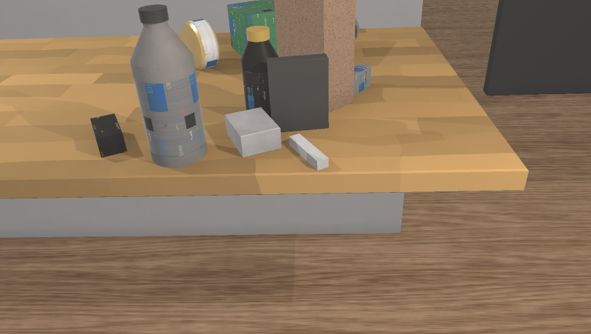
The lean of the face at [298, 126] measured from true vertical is 0 degrees.
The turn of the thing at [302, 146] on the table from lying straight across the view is 63 degrees.
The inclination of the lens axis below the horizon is 31 degrees.
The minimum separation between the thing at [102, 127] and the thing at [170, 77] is 3.5 centimetres.
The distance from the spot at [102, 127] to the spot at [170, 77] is 15.2 centimetres.
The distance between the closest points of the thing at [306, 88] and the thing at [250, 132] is 0.5 centimetres.
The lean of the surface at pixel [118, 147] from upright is 0 degrees.
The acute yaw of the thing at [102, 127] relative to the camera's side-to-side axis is 64 degrees.
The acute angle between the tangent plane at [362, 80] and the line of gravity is 0 degrees.
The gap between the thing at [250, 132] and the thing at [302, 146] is 1.2 centimetres.
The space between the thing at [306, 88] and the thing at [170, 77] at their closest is 9.0 centimetres.
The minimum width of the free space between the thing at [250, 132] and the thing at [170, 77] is 3.4 centimetres.
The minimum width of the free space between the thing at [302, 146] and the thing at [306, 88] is 3.1 centimetres.
